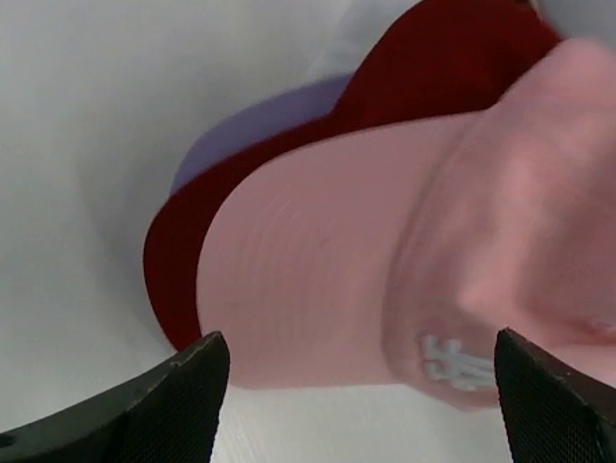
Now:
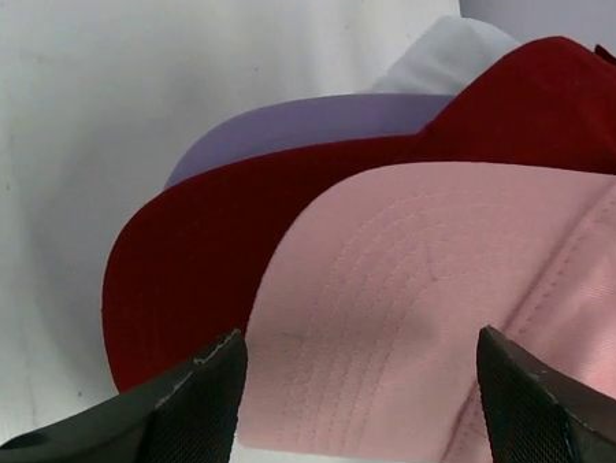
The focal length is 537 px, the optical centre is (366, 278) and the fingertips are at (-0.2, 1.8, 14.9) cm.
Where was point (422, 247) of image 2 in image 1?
[311, 217]
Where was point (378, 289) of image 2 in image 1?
[284, 258]
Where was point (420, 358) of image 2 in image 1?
[334, 306]
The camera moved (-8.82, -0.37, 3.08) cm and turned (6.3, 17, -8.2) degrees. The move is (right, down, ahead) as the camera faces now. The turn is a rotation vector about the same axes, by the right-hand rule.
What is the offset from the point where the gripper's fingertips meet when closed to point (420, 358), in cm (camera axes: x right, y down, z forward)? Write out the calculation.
Match in image 1: (334, 306)
Lens distortion: small
With the camera's turn undone = (334, 306) rotated by (-6.3, -17, 8.2) degrees = (157, 353)
Shift in x = 157 - 420 = -263 px
Pixels from centre = 157 - 366 = -209 px
Depth = (focal length * move right - pixels from centre * move ahead) / shift = (537 * (-8.82) - (-209) * 3.08) / (-263) = (-4736.34 - (-643.72)) / (-263) = -4092.62 / (-263) = 15.6 cm
Right of the camera = (x - centre x) * depth / focal length = (420 - 366) * 15.6 / 537 = 1.6 cm
Down from the camera = (y - centre y) * depth / focal length = (358 - 278) * 15.6 / 537 = 2.3 cm
From the fingertips = (right, down, depth) - fingertips = (1.6, 2.3, 15.6) - (-0.2, 1.8, 14.9) = (1.8, 0.5, 0.7) cm
If I closed now, would that point be between the fingertips? yes
